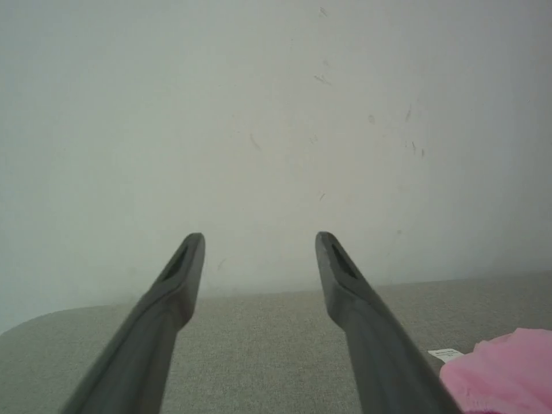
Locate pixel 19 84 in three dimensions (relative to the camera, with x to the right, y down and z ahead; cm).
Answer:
(-41.4, -19.8, 42.9)

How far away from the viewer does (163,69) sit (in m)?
0.433

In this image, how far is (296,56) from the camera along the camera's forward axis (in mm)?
436

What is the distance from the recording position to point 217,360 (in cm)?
31.3

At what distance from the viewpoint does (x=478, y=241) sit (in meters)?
0.585

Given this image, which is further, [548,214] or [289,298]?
[548,214]

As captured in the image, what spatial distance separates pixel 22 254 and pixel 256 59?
58.2cm

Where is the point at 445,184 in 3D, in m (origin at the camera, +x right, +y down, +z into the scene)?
(0.318, -0.042, 0.533)

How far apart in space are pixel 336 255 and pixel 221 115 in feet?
1.385

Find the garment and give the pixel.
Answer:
(542, 368)

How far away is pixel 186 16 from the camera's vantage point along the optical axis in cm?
40.7

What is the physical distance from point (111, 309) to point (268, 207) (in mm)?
305

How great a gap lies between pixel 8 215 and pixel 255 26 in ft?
1.845

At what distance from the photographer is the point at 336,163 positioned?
0.505m

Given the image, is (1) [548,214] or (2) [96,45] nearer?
(2) [96,45]

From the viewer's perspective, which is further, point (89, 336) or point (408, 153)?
point (408, 153)

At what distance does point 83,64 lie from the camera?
0.424 meters

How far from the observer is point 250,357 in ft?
1.025
